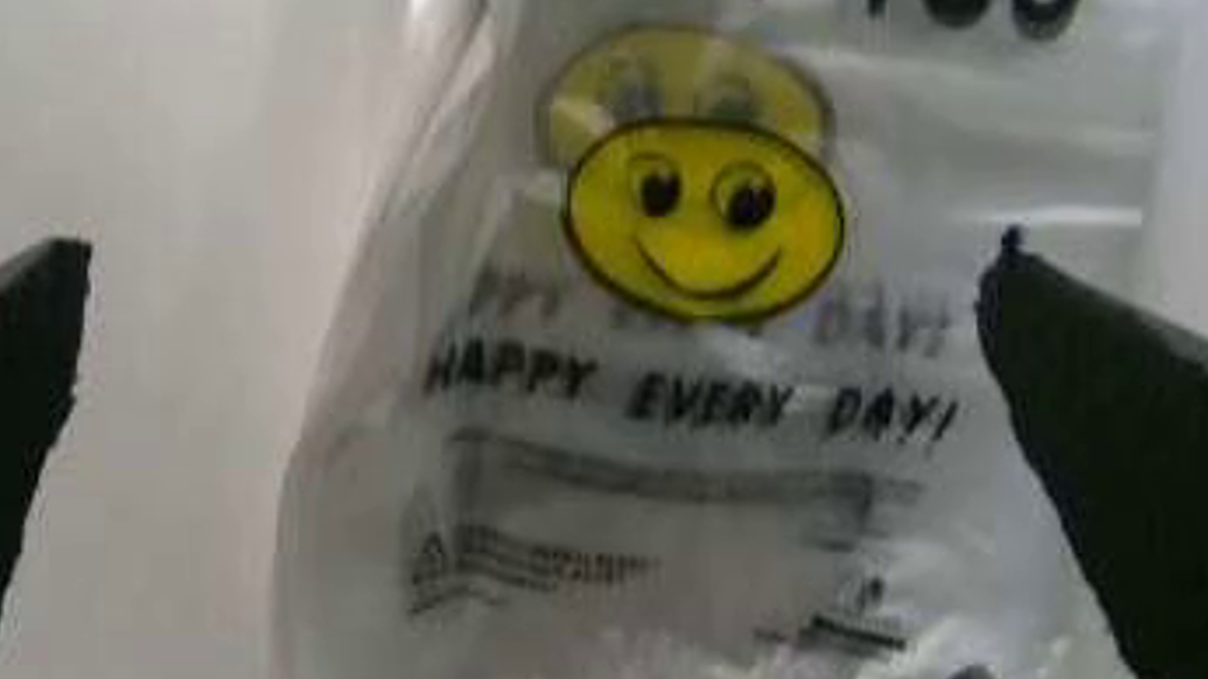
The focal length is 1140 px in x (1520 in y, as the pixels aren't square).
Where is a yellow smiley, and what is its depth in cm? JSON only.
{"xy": [702, 218], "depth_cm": 43.3}
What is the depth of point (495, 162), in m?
0.42
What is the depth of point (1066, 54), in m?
0.40
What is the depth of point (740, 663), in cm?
48.3
